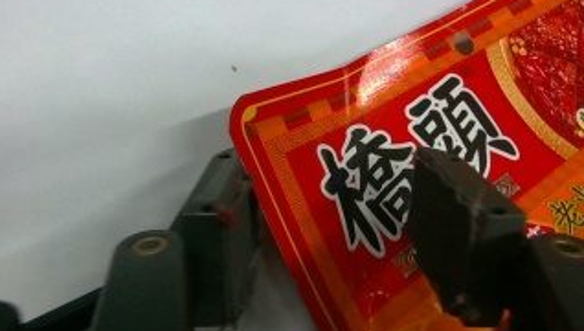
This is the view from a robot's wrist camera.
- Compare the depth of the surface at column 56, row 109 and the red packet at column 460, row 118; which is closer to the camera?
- Looks like the surface at column 56, row 109.
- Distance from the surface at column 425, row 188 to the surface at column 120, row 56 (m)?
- About 0.094 meters, straight-line.
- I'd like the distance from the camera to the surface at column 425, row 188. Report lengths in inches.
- The camera is 3.6 inches from the surface at column 425, row 188.
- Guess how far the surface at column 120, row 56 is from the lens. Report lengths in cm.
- 11.9 centimeters from the camera.
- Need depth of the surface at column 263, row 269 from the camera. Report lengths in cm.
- Close to 10.9 centimeters.
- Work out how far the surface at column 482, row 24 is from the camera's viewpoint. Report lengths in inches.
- Depth: 6.1 inches.
